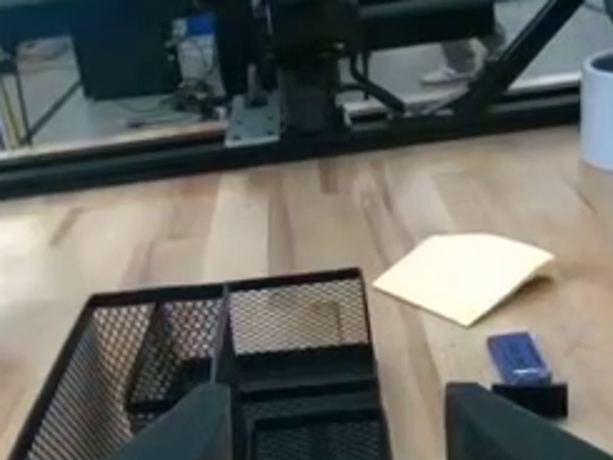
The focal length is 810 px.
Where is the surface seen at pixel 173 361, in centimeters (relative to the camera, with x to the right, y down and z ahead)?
(-5.9, 5.8, 35.0)

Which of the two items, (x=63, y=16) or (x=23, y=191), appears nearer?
(x=23, y=191)

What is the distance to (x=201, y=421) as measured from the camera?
3.56 inches

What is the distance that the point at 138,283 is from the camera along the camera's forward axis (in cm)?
47.6

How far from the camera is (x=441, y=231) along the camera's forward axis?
1.630 feet

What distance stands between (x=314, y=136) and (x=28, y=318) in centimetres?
28.1

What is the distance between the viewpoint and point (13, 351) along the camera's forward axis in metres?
0.42

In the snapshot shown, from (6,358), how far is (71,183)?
0.772ft

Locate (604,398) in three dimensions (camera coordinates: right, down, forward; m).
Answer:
(0.124, 0.071, 0.341)

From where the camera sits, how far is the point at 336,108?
0.66 meters

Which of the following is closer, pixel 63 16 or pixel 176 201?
pixel 176 201

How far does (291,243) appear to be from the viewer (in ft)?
1.65

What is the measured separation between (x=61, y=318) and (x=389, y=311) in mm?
182

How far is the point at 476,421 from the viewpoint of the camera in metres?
0.09

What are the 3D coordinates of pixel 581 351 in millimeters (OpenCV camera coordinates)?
(124, 55, 370)

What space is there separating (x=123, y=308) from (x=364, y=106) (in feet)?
1.28

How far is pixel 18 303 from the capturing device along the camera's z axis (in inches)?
18.36

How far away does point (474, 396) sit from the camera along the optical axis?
101 millimetres

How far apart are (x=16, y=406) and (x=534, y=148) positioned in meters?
0.41

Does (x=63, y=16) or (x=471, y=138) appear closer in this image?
(x=471, y=138)
